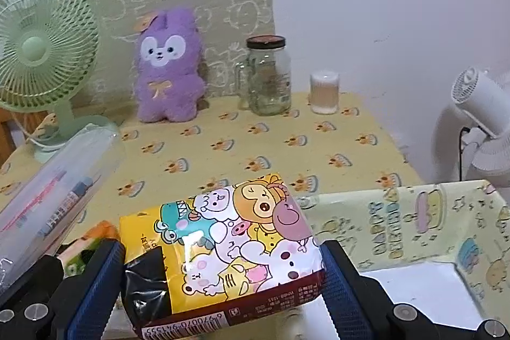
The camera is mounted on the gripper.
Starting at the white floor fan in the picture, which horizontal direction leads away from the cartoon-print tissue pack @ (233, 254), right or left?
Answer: Right
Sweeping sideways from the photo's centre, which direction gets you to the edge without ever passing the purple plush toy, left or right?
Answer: Right
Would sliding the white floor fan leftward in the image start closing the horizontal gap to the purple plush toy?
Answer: Yes
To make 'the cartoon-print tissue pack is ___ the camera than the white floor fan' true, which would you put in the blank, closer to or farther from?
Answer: Closer to
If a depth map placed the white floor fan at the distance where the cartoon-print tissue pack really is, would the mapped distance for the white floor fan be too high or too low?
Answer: Too low
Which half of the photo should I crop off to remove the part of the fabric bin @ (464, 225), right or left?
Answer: Right
